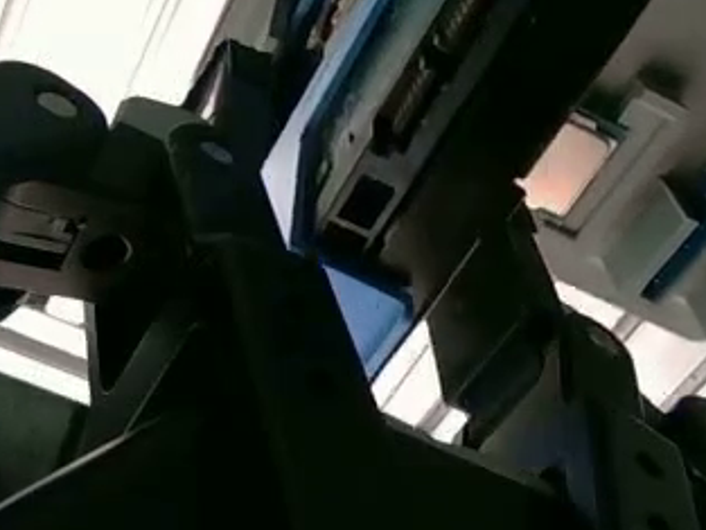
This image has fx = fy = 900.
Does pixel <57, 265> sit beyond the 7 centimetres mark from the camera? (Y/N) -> Y
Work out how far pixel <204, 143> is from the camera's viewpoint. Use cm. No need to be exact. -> 11 centimetres from the camera.
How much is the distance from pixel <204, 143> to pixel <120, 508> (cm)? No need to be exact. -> They're about 6 centimetres apart.
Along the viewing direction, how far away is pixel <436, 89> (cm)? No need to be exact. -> 12 centimetres, roughly.
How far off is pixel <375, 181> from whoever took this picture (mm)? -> The depth is 127 millimetres.
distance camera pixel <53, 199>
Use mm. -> It's roughly 96 millimetres from the lens.
